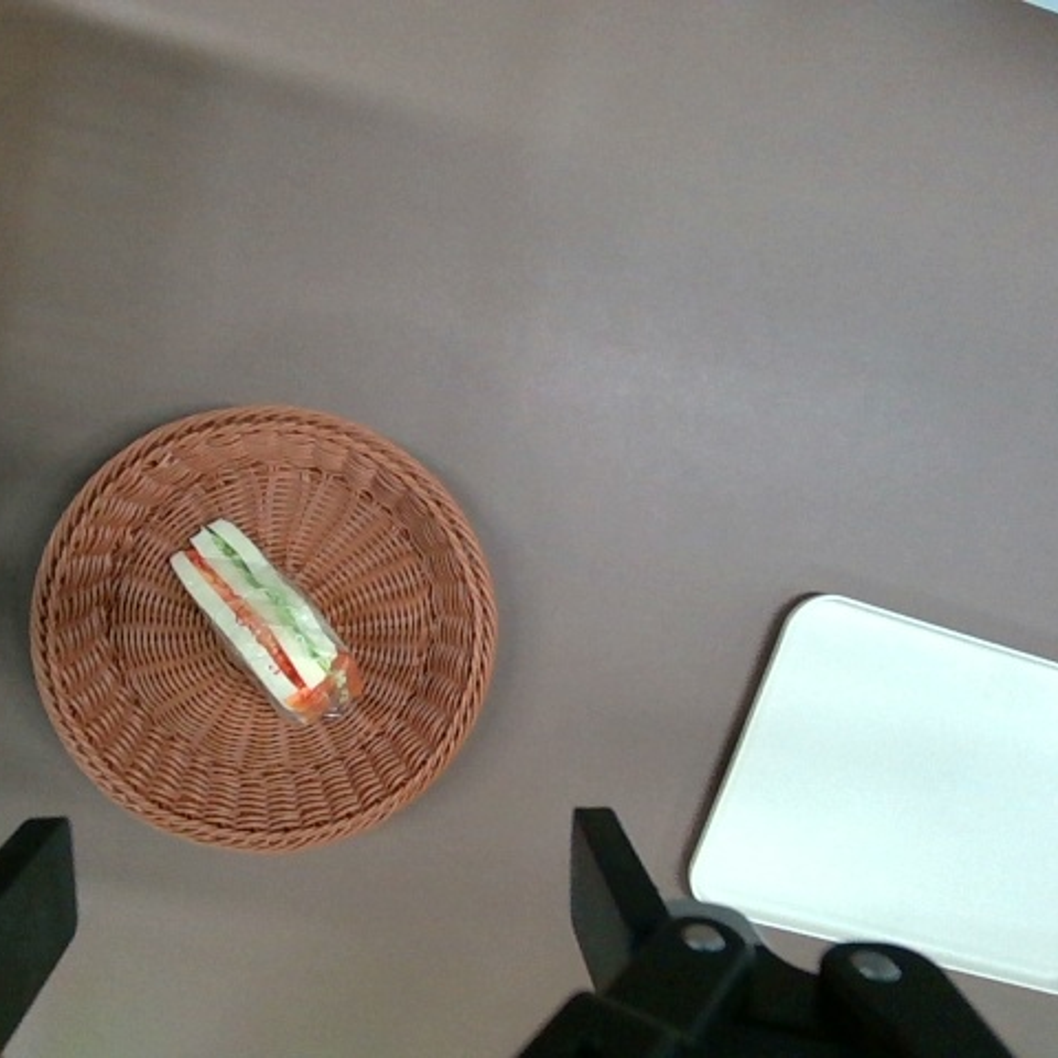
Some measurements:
Q: What's the actual width across the basket, in cm? No need to be exact. Answer in JSON.
A: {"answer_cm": 29}
Q: Which object, the tray or the sandwich, has more distance to the camera? Answer in JSON.
A: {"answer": "tray"}
Q: What is the distance between the camera and the basket, in cm? No need to be exact. Answer in JSON.
A: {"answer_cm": 58}
